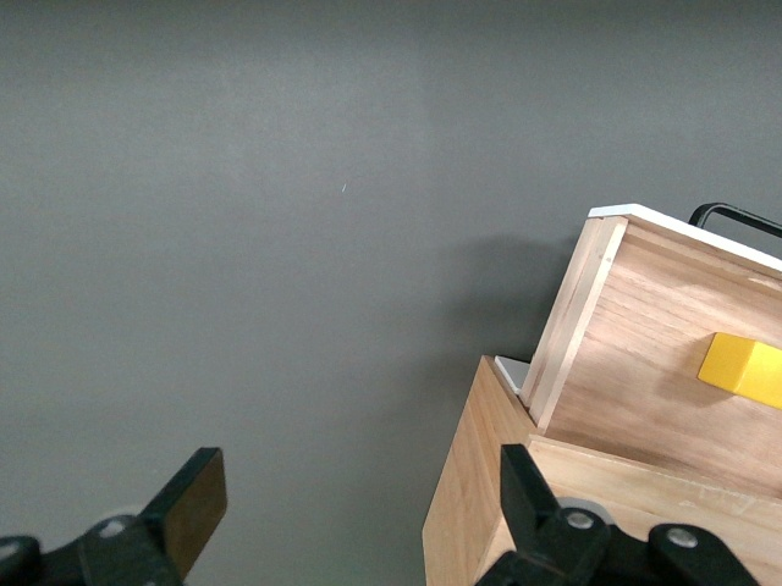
* **the small yellow block lateral offset:** 30.9 centimetres right.
* **the black handle lateral offset:** 29.6 centimetres right.
* **camera range to the small yellow block:** 40.7 centimetres.
